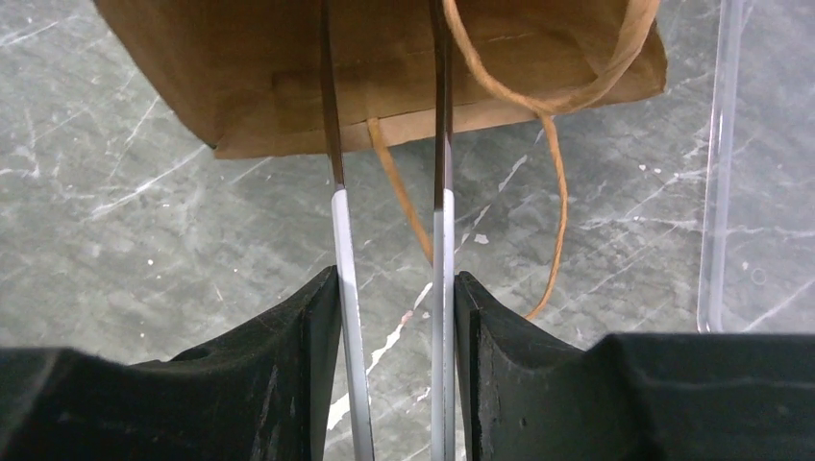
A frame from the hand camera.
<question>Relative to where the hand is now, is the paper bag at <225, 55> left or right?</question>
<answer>Left, I think.</answer>
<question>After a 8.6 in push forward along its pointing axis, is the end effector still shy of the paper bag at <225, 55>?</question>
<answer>no</answer>
